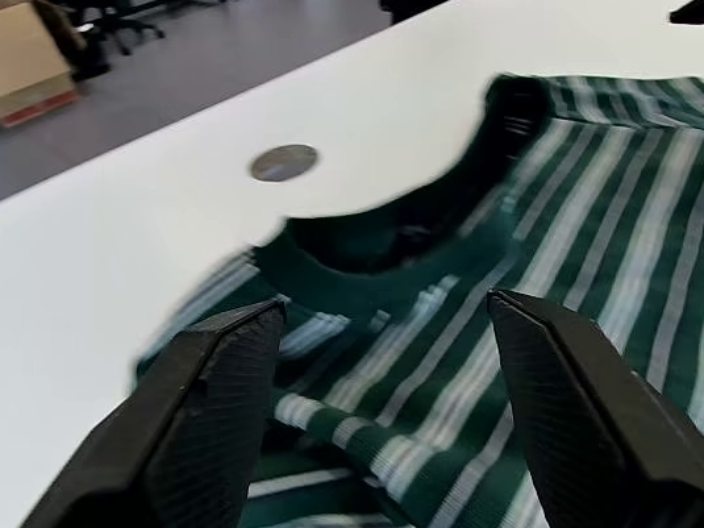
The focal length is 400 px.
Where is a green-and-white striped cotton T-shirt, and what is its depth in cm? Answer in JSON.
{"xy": [607, 198], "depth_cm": 25.2}
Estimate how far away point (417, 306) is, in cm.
21.3
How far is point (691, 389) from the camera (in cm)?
16.8
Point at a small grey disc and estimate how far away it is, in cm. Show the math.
Location: (283, 163)
Opposite edges: (251, 173), (316, 152)
Size in the image = sqrt((316 - 251)^2 + (173 - 152)^2) = 68 px
Actual size: about 6.1 cm
Distance = focal length * actual size / size in the image = 400 * 6.1 / 68 = 35.9 cm
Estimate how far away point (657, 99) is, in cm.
31.3
